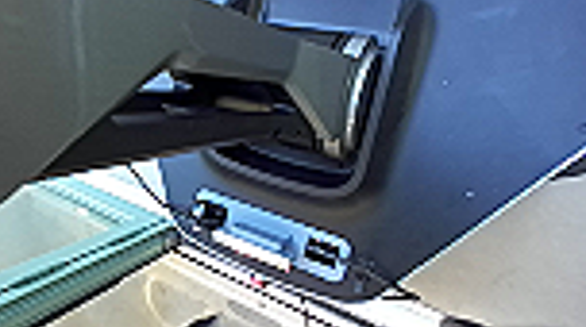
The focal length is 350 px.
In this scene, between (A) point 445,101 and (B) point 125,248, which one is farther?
(B) point 125,248

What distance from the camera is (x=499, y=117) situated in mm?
334

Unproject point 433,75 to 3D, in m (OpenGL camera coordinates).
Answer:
(0.140, 0.088, -0.350)

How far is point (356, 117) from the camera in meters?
0.316

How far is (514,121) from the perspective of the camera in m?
0.330

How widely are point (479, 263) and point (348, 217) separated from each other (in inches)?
15.09

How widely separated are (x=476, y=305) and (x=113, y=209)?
0.930m

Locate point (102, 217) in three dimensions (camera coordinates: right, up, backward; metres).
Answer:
(-0.556, -0.158, -0.994)

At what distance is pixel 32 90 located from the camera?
9.6 centimetres

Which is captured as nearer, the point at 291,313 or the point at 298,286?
the point at 298,286

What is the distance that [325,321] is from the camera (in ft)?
2.402

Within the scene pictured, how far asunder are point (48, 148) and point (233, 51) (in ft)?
0.324

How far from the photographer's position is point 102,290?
2.553ft

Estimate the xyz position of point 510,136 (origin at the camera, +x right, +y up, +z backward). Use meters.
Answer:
(0.204, 0.025, -0.331)

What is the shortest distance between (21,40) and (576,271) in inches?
29.84

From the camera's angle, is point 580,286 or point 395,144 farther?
point 580,286

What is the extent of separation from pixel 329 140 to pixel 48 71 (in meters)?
0.233

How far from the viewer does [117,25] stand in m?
0.115

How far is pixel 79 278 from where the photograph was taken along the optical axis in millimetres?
725

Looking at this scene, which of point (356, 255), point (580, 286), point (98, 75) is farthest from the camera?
point (580, 286)

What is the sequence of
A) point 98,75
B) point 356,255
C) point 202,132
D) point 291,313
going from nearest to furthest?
point 98,75 < point 202,132 < point 356,255 < point 291,313

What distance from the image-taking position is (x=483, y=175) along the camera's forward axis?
34.1cm

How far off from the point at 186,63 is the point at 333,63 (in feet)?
0.496
